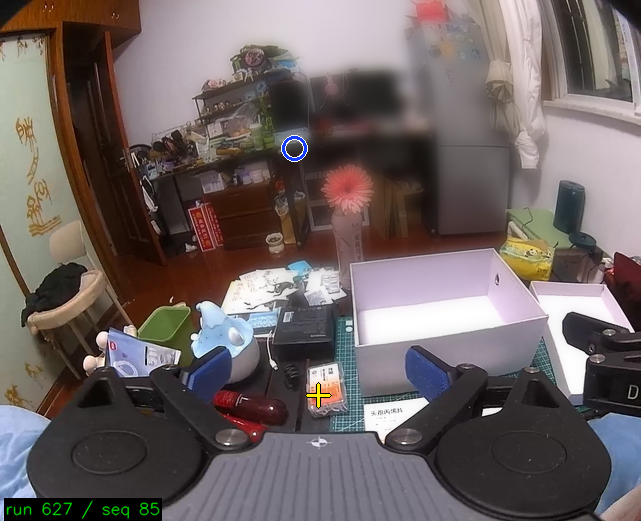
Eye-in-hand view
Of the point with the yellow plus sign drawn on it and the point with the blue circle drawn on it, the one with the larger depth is the point with the blue circle drawn on it.
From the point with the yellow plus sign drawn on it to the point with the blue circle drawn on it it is 1.57 m.
